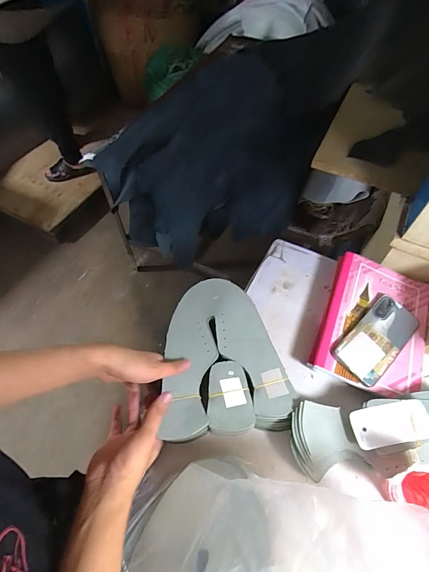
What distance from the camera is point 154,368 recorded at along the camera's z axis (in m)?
0.440

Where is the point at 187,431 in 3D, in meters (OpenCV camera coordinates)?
(-0.038, 0.204, 0.432)

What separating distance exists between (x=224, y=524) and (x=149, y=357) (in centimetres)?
22.6

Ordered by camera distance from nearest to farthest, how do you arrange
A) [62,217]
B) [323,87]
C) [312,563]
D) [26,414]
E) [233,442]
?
1. [312,563]
2. [233,442]
3. [323,87]
4. [26,414]
5. [62,217]

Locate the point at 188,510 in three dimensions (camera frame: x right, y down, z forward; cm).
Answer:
(-3.0, 25.7, 34.9)

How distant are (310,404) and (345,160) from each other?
48.1cm

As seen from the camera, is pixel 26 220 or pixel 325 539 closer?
pixel 325 539

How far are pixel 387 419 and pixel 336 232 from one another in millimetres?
610

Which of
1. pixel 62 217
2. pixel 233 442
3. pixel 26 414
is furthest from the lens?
pixel 62 217

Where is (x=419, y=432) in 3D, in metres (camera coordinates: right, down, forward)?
(0.282, 0.203, 0.421)

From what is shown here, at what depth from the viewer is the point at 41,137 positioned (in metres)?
2.167

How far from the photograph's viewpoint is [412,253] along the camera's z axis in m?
0.574

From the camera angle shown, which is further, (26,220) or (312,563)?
(26,220)

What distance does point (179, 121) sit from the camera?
1.137m

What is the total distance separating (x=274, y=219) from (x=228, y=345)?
0.650 meters

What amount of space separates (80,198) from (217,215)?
1190 millimetres

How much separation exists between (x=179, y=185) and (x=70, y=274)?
3.587 feet

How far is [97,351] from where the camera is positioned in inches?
16.39

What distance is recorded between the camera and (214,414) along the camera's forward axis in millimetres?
452

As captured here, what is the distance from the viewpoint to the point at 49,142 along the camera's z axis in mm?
2112

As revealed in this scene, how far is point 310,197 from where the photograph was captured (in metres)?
1.036

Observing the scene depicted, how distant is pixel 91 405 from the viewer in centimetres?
138.6

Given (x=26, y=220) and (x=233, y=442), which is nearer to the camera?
(x=233, y=442)
